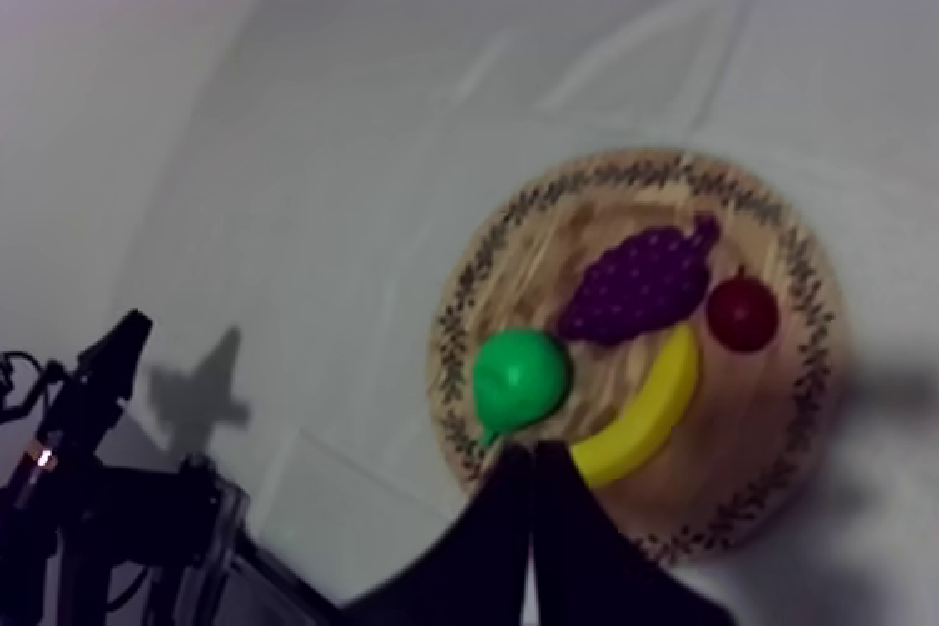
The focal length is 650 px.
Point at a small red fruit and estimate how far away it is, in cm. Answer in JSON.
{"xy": [745, 312], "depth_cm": 38.9}
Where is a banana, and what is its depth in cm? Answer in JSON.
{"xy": [640, 417], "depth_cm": 40.2}
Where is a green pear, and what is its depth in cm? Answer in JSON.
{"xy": [520, 382], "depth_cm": 42.9}
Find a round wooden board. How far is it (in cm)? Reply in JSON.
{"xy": [778, 485], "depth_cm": 38.1}
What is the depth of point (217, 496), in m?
0.557
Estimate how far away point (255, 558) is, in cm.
54.6
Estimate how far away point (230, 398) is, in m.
0.609
